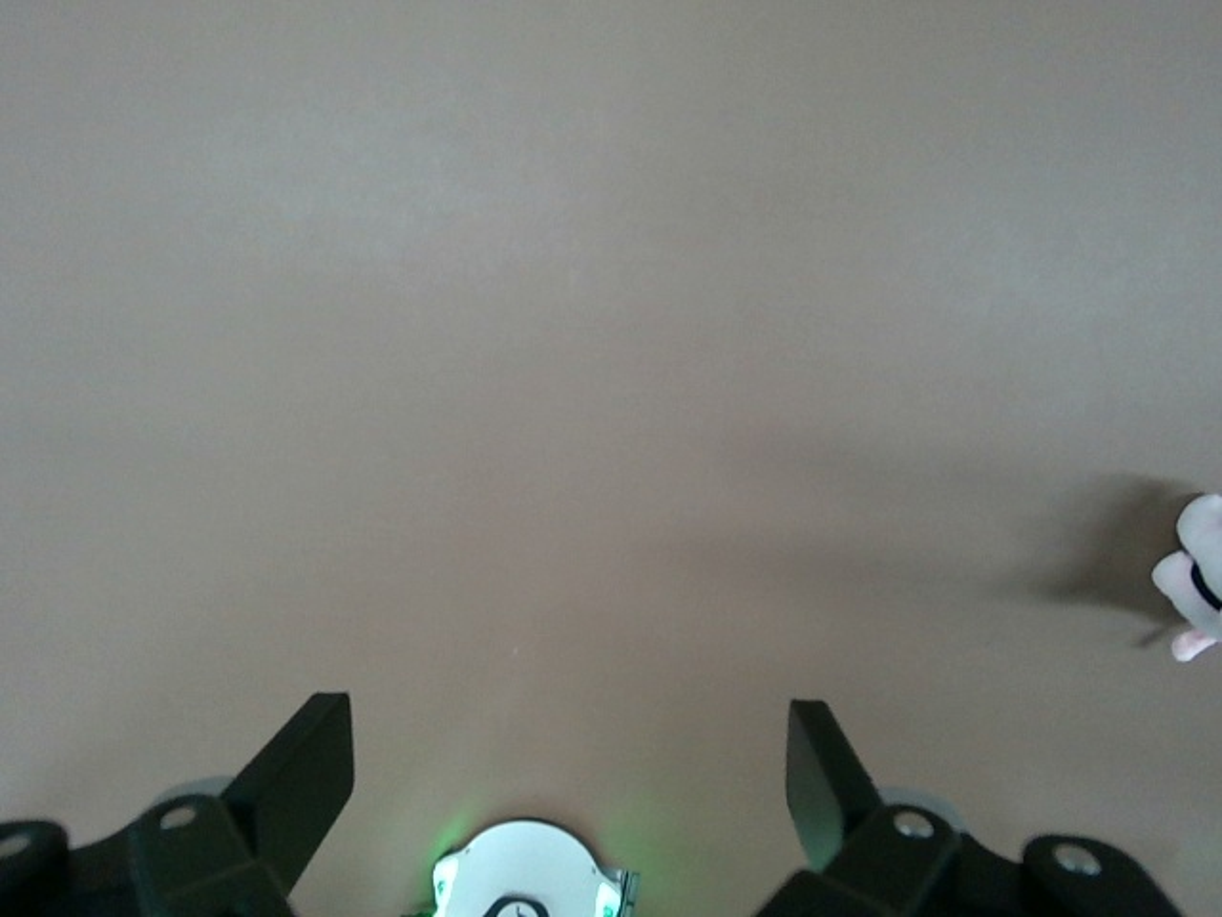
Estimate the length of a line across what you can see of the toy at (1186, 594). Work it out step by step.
Physical span ≈ 13.0 cm
Edge pixels: (1186, 507), (1186, 660)
Span in the image = 660 - 507 = 153 px
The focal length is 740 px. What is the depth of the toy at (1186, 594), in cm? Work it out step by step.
Depth = focal length * physical span / span in the image = 740 * 13.0 / 153 = 62.9 cm
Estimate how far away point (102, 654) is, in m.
0.676
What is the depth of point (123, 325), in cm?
61.3
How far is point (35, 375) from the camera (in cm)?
62.4
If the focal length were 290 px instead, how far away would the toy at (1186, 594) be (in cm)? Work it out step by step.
Depth = focal length * physical span / span in the image = 290 * 13.0 / 153 = 24.6 cm
